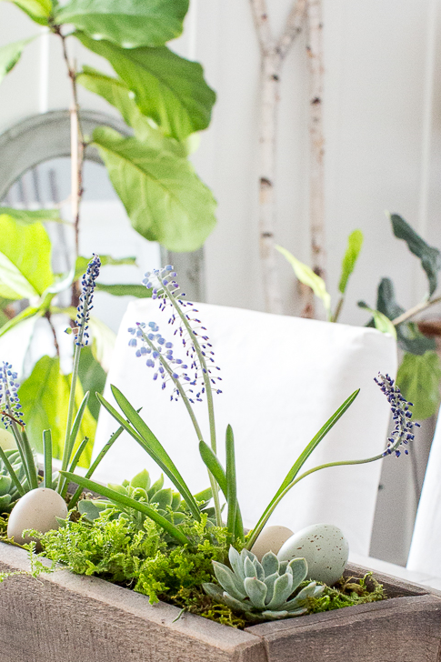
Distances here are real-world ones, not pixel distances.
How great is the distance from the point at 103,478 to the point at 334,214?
188 cm

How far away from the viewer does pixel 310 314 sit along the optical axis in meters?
3.23

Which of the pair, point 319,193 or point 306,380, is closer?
point 306,380

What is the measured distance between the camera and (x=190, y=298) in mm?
2982

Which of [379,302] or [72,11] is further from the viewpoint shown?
[379,302]

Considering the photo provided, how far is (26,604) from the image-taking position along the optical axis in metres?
0.86

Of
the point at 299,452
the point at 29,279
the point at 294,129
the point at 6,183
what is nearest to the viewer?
the point at 299,452

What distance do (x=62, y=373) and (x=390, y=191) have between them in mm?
1323

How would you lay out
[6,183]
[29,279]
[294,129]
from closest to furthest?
[29,279] → [6,183] → [294,129]

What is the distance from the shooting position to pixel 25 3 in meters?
2.34

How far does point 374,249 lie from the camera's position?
3.43m

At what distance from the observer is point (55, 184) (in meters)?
2.85

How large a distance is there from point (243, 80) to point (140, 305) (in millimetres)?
1522

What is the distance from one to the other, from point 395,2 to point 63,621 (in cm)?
286

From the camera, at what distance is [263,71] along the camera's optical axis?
3.17 metres

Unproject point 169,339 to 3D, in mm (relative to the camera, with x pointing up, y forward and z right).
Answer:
(-12, 1665, -68)

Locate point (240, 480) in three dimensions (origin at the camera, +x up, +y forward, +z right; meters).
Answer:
(-0.19, 1.60, 0.03)

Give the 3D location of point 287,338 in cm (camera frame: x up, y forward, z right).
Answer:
(-1, 158, 8)

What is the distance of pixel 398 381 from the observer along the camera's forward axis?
9.71ft

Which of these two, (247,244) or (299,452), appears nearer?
(299,452)

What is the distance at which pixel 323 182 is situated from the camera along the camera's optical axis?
3.24 m

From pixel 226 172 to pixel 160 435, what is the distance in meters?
1.63

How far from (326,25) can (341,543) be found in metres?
2.61
